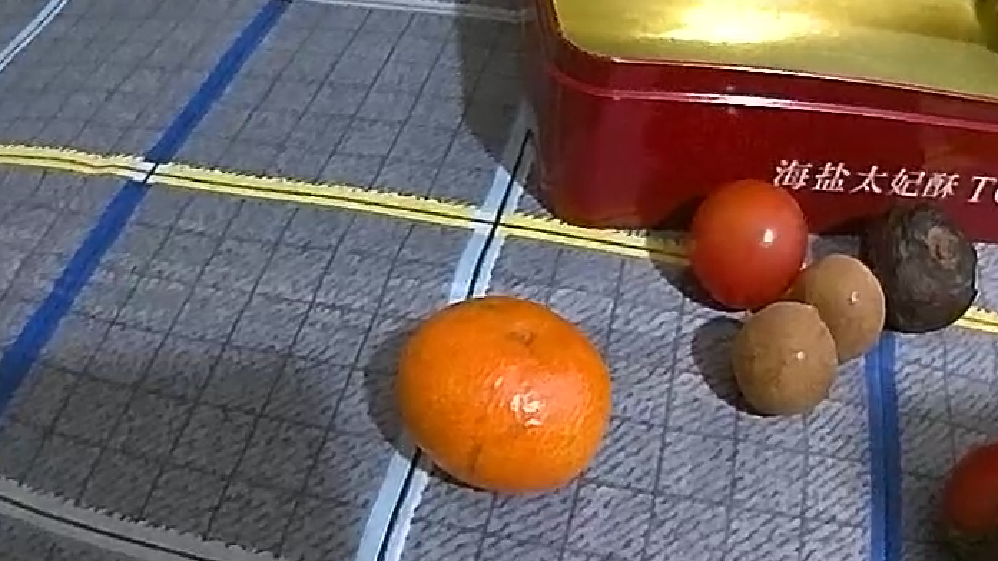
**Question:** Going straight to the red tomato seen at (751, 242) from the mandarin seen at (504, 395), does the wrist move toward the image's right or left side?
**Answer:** Right.

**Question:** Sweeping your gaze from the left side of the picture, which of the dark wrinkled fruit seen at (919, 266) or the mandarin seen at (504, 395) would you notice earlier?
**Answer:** The mandarin.

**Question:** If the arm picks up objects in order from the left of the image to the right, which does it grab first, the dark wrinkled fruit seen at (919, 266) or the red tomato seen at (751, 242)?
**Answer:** The red tomato.

